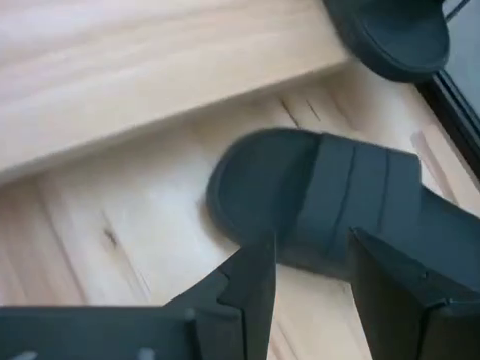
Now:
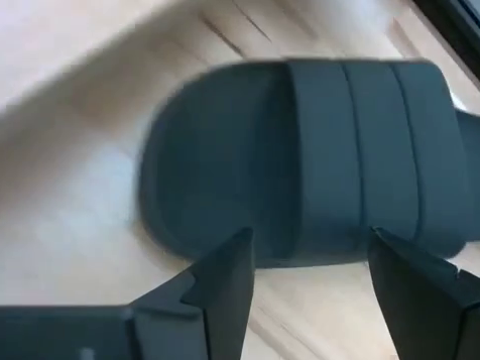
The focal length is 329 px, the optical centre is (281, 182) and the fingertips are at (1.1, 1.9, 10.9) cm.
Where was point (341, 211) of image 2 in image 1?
[321, 227]
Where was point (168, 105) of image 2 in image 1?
[241, 141]
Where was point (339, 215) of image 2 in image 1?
[319, 229]
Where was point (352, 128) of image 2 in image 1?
[346, 179]
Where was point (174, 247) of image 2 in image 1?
[222, 223]
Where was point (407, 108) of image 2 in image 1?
[387, 178]
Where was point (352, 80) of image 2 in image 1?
[356, 154]
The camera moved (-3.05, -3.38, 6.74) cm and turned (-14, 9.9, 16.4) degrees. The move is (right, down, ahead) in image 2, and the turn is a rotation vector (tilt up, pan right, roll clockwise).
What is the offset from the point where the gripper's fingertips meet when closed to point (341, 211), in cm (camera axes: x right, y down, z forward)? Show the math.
Match in image 1: (321, 227)
Lens distortion: small
With the camera's turn undone = (321, 227) rotated by (14, -9.9, -16.4) degrees = (264, 142)
Parallax in x = 264 − 341 = -77 px
Pixels from centre = 264 − 281 = -17 px
Depth = (focal length × move right − pixels from centre × move ahead) / parallax = (329 × (-3.05) − (-17) × 6.74) / (-77) = (-1003.45 − (-114.58)) / (-77) = -888.87 / (-77) = 11.5 cm
Right of the camera = (x − centre x) × depth / focal length = (341 − 281) × 11.5 / 329 = 2.1 cm
Down from the camera = (y − centre y) × depth / focal length = (211 − 182) × 11.5 / 329 = 1.0 cm
Offset = (right, down, depth) − fingertips = (2.1, 1.0, 11.5) − (1.1, 1.9, 10.9) = (1.0, -0.9, 0.6) cm
If I closed now, would that point be between the fingertips? maybe
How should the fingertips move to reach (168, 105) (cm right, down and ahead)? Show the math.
Match in image 1: (241, 141)
Lens distortion: small
With the camera's turn undone = (241, 141) rotated by (14, -9.9, -16.4) degrees = (154, 76)
Parallax in y = 76 − 105 = -29 px
Pixels from centre = 76 − 182 = -106 px
Depth = (focal length × move down − pixels from centre × move ahead) / parallax = (329 × (-3.38) − (-106) × 6.74) / (-29) = (-1112.02 − (-714.44)) / (-29) = -397.58 / (-29) = 13.7 cm
Right of the camera = (x − centre x) × depth / focal length = (168 − 281) × 13.7 / 329 = -4.7 cm
Down from the camera = (y − centre y) × depth / focal length = (105 − 182) × 13.7 / 329 = -3.2 cm
Offset = (right, down, depth) − fingertips = (-4.7, -3.2, 13.7) − (1.1, 1.9, 10.9) = (-5.8, -5.1, 2.8) cm
If I closed now, would that point be between the fingertips? no
